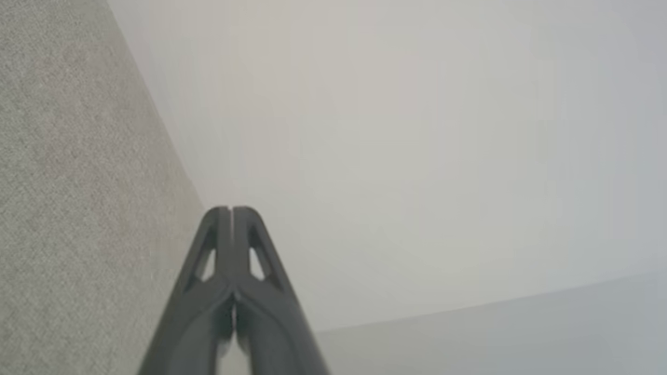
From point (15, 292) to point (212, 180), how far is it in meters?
0.522

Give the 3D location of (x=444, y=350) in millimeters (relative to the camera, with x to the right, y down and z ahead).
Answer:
(196, 296, 915)

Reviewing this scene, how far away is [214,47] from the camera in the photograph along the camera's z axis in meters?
0.563

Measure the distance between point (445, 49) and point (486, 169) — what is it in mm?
193

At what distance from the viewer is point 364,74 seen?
0.599 m

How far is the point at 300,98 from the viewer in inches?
24.17

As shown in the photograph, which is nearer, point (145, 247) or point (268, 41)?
point (145, 247)

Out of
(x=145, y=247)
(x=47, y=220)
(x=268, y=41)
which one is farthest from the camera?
(x=268, y=41)

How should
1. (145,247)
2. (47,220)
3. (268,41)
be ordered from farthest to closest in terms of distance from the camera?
1. (268,41)
2. (145,247)
3. (47,220)

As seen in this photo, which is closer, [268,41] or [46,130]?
[46,130]

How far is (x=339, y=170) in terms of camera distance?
684 millimetres

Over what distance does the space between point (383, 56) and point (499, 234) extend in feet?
1.122

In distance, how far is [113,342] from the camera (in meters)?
0.235

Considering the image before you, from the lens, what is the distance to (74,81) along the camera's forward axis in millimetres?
249

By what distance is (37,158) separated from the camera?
7.84 inches

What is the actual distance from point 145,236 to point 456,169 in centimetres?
49.3

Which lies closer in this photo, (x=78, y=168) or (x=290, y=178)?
(x=78, y=168)

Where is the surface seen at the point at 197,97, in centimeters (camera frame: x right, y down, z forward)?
(-18.9, -12.6, 60.5)

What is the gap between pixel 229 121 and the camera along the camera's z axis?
62.9 centimetres

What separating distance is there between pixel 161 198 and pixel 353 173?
38.3 centimetres

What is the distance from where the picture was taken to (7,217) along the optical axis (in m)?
0.174

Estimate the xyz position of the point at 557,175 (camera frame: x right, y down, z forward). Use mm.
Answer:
(304, -20, 699)

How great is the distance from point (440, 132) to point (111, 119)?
1.548 ft
